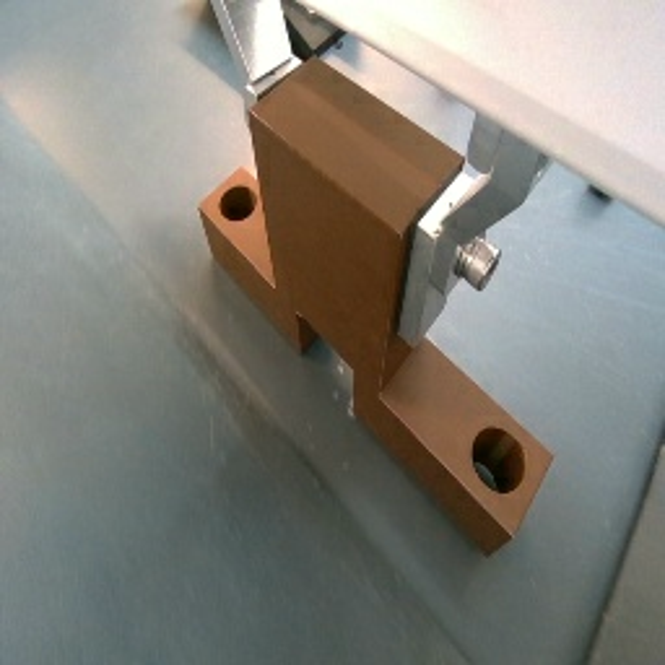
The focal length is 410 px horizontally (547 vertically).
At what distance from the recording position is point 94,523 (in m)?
0.174

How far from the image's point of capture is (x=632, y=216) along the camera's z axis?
24.1 centimetres

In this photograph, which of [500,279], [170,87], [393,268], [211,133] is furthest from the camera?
[170,87]

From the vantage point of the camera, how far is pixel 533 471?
14.9 cm

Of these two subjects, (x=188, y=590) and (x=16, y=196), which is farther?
(x=16, y=196)

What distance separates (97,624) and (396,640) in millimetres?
119

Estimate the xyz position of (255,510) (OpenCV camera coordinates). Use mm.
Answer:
(-30, 58, 176)

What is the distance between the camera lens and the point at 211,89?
293 millimetres

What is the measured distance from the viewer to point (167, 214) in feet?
0.809

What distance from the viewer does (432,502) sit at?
17.9 centimetres

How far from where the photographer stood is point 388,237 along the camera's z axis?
0.350 ft

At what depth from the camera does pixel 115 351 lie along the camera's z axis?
0.202m

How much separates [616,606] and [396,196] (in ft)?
0.484

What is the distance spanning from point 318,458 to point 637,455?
14.8cm

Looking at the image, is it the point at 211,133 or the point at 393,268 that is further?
the point at 211,133

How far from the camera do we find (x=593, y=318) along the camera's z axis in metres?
0.214

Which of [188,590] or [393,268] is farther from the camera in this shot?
[188,590]

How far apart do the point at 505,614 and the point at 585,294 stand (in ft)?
0.447

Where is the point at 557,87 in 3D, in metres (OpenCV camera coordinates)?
(0.036, -0.028, 0.062)

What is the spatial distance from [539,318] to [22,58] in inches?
15.44

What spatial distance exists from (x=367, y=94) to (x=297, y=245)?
0.045m

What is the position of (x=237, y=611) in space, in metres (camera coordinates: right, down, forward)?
(-0.035, 0.084, 0.161)

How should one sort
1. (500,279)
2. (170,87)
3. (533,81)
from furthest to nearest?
(170,87)
(500,279)
(533,81)
